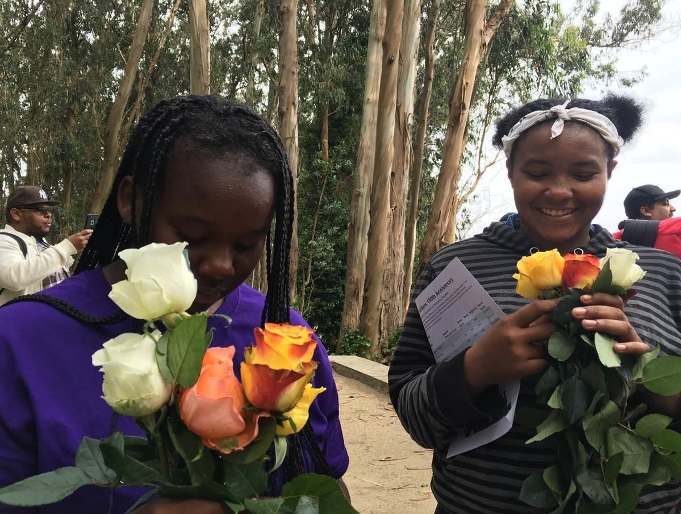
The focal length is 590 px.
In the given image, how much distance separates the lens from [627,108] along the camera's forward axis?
170cm

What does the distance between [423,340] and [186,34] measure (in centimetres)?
1887

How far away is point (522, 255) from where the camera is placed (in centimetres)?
160

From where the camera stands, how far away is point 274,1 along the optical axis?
14.5m

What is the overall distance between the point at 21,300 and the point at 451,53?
1570 cm

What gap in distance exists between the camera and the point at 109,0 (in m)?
16.9

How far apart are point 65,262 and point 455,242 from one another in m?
3.11

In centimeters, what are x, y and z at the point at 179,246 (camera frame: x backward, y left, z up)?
(-75, 21, 1)

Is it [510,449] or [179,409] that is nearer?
[179,409]

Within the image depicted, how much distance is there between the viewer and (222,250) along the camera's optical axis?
108 cm

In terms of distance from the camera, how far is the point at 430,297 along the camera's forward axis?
1.53 metres

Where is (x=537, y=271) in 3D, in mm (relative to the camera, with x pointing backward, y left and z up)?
(-1151, -386, -29)

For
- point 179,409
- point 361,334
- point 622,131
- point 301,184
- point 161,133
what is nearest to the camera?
point 179,409

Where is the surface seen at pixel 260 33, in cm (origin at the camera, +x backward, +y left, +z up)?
(-1622, 221, 619)

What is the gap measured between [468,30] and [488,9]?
16.1 ft

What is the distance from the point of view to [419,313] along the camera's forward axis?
5.23ft

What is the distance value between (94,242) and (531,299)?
3.16ft

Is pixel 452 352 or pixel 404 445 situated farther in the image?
pixel 404 445

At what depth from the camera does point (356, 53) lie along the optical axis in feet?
50.6

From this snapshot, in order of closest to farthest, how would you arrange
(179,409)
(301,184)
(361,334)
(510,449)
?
(179,409)
(510,449)
(361,334)
(301,184)

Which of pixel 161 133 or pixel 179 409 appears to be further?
pixel 161 133

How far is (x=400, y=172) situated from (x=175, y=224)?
8.52m

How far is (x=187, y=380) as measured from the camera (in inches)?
28.4
